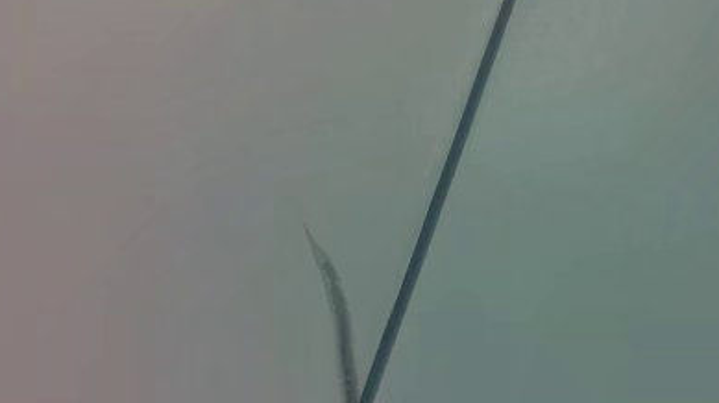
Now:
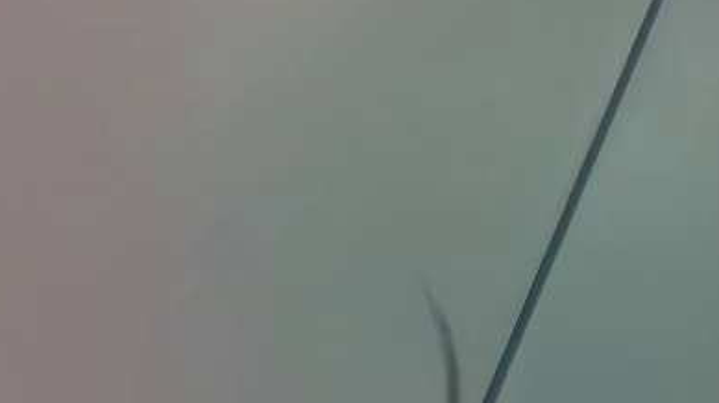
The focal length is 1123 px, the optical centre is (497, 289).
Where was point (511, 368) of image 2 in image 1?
[406, 311]
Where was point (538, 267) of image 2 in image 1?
[430, 198]
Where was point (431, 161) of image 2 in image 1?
[302, 86]
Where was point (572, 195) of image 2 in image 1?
[462, 116]
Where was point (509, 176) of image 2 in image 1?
[391, 99]
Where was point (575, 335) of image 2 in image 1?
[475, 270]
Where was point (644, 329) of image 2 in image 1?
[549, 259]
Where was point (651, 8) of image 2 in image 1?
out of view
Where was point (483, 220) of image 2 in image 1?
[365, 150]
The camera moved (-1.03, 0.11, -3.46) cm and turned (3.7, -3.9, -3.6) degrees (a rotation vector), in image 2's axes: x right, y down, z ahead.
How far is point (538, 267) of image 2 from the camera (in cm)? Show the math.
In image 1: (430, 198)
Lens distortion: small
Corrected for the turn = (430, 198) rotated by (-3.7, 3.9, 3.6) degrees = (510, 269)
Disparity in x = 510 − 538 = -28 px
Pixels from centre = 510 − 497 = 13 px
Depth = (focal length × move right − pixels from centre × move ahead) / disparity = (1123 × (-1.03) − 13 × (-3.46)) / (-28) = (-1156.69 − (-44.98)) / (-28) = -1111.71 / (-28) = 39.7 cm
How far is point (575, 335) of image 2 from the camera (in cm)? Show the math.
In image 1: (475, 270)
Lens distortion: small
Corrected for the turn = (475, 270) rotated by (-3.7, 3.9, 3.6) degrees = (550, 344)
Disparity in x = 550 − 575 = -25 px
Pixels from centre = 550 − 497 = 53 px
Depth = (focal length × move right − pixels from centre × move ahead) / disparity = (1123 × (-1.03) − 53 × (-3.46)) / (-25) = (-1156.69 − (-183.38)) / (-25) = -973.31 / (-25) = 38.9 cm
